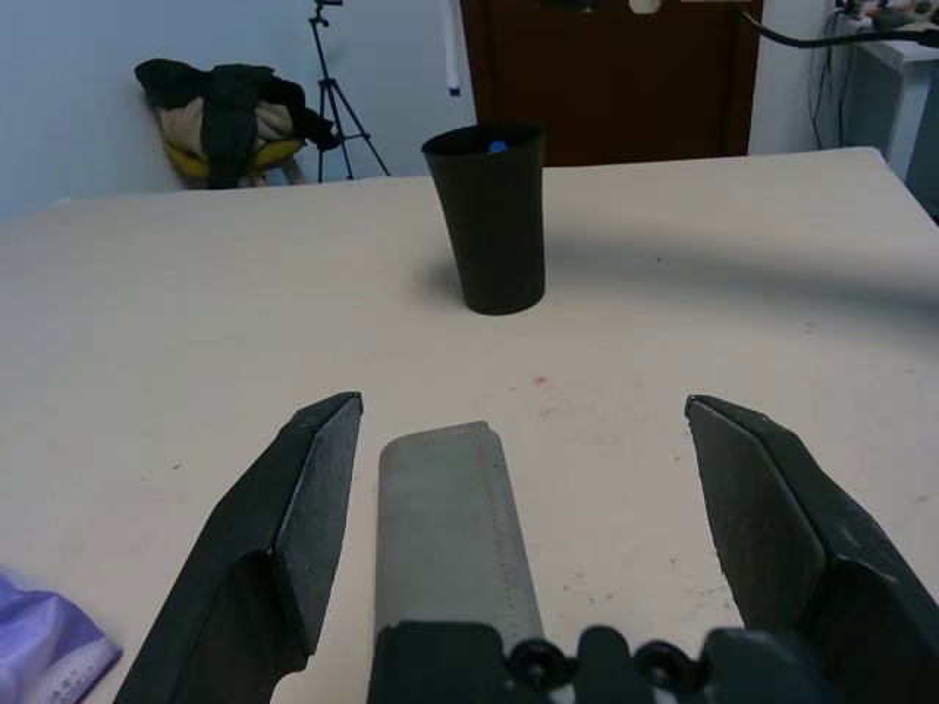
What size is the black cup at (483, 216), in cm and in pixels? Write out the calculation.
Actual size ≈ 13.2 cm
Edges: (483, 125), (483, 313)
Size in the image = 313 - 125 = 188 px
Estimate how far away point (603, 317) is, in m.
0.384
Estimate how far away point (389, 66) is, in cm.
207.8
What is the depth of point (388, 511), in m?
0.240
